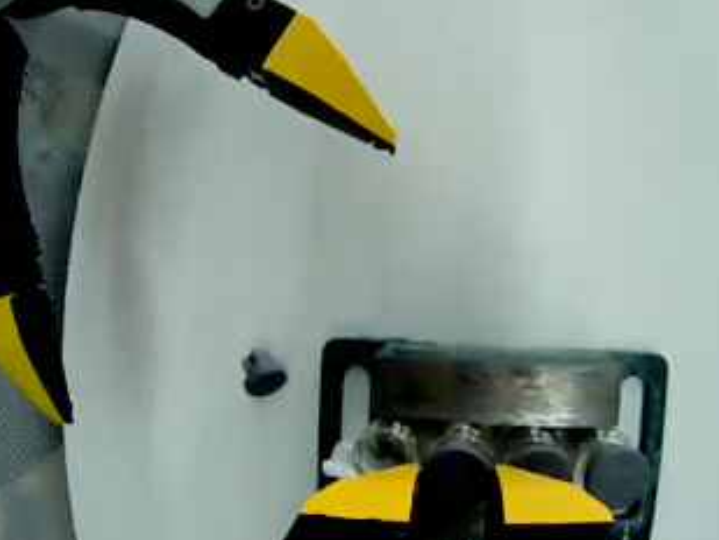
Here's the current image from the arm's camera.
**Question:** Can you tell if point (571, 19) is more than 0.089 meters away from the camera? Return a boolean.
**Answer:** true

